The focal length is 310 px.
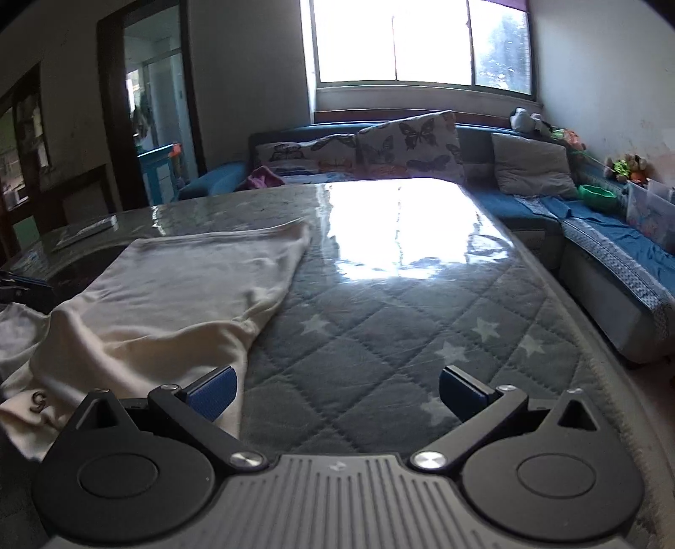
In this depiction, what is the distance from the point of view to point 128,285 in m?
0.301

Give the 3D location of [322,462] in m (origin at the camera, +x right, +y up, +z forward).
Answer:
(-0.003, -0.034, 0.056)

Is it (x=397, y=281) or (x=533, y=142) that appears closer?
(x=397, y=281)

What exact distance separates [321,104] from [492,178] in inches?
57.84

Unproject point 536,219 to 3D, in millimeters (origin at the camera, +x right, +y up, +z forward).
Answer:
(971, 367, 1275)

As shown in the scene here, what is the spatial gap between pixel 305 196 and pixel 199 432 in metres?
0.501

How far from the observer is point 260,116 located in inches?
69.69

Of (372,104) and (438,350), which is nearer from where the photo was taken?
(438,350)

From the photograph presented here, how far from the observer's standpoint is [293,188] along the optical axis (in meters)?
0.576

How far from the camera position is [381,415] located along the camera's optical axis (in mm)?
161

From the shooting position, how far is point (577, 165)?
1.605m

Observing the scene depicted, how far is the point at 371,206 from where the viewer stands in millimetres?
451

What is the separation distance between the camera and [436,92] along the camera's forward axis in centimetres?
212.9

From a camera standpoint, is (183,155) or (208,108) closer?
(208,108)

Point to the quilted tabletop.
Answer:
(379,321)

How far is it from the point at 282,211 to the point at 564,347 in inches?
16.39

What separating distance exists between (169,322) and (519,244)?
1.242ft

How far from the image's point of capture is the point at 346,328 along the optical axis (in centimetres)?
22.5
